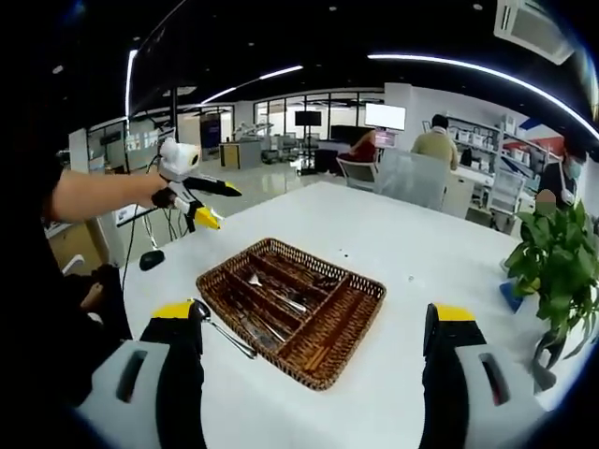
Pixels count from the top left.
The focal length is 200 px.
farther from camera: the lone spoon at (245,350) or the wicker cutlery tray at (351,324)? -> The wicker cutlery tray
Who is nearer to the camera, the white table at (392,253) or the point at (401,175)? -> The white table at (392,253)
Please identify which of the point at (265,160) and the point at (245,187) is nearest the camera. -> The point at (245,187)
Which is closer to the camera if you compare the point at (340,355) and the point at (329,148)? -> The point at (340,355)
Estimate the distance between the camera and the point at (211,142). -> 18.9 ft
